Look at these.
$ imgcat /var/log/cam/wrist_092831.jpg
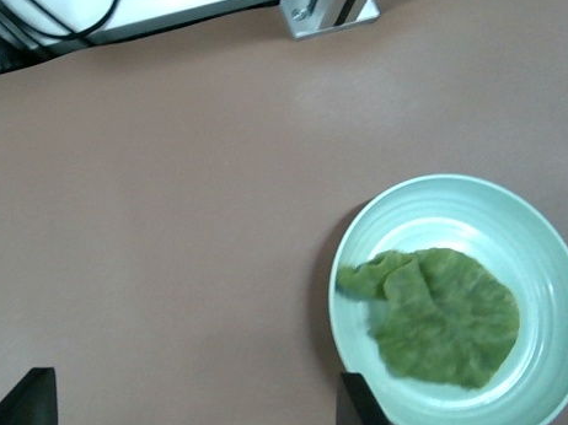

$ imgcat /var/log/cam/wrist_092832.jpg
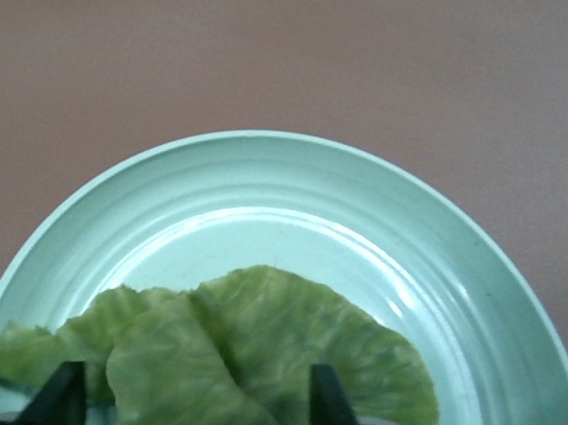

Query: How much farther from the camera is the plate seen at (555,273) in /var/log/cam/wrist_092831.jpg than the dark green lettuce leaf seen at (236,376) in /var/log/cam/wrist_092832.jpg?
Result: 206 millimetres
